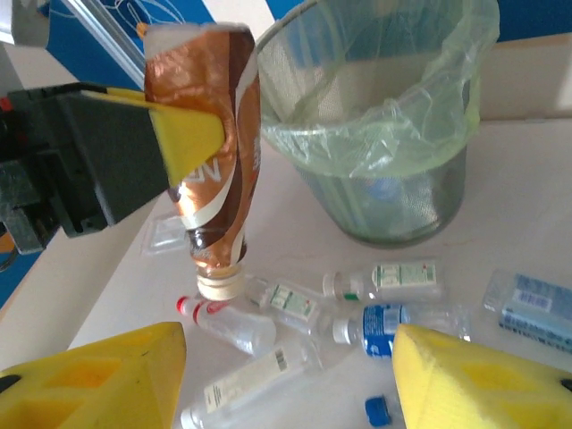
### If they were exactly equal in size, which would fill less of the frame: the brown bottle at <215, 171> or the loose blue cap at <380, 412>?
the loose blue cap

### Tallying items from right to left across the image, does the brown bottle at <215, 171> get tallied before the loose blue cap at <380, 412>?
no

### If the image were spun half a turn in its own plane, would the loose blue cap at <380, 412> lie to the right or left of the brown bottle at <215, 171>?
left

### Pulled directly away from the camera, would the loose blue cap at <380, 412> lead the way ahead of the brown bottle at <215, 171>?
yes

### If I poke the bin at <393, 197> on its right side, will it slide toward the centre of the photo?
yes

